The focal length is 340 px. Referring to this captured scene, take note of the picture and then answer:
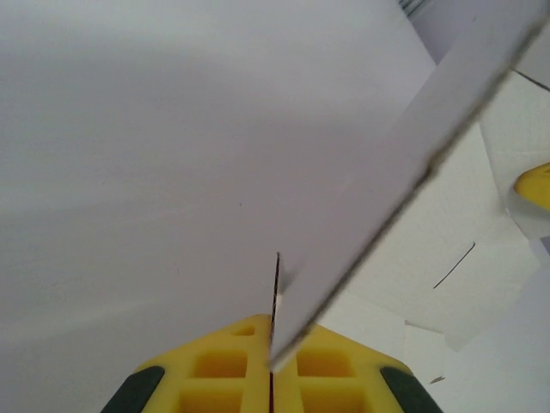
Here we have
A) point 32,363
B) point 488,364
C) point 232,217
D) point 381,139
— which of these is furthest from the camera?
point 381,139

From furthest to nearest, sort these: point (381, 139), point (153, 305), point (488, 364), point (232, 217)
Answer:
1. point (381, 139)
2. point (488, 364)
3. point (232, 217)
4. point (153, 305)

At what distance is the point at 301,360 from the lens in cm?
7.1

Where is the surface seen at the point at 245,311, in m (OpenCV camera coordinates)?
(-0.016, 0.063, 0.204)

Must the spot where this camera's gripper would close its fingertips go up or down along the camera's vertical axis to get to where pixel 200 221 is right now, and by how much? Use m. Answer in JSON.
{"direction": "up", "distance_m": 0.025}

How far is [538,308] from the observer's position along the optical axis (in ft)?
1.538

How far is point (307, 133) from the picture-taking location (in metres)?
0.320

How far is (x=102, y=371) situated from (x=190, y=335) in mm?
44

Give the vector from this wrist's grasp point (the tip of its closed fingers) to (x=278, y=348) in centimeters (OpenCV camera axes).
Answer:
(-0.1, -0.5, -2.3)

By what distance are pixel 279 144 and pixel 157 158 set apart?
4.43 inches

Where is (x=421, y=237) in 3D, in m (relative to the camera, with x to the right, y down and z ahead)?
(0.087, 0.018, 0.195)

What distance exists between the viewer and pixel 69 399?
13.8 cm

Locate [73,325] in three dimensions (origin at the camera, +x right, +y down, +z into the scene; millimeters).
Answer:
(-89, 53, 149)

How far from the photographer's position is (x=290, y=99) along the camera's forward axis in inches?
12.86

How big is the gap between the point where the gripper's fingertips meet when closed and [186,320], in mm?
103

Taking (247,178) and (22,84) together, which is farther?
(247,178)

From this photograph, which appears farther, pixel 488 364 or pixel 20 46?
pixel 488 364

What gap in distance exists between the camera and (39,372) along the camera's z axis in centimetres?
13.6

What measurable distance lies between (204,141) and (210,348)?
0.618 feet

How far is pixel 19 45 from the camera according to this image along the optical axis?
187 mm

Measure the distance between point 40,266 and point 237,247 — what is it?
10.7 cm

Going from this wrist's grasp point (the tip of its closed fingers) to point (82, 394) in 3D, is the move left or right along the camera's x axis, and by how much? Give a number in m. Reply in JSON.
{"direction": "left", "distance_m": 0.082}

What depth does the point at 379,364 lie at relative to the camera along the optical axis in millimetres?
64

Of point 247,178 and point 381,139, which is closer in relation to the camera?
point 247,178

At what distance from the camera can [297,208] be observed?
0.881ft

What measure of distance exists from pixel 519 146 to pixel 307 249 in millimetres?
147

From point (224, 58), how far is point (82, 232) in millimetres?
197
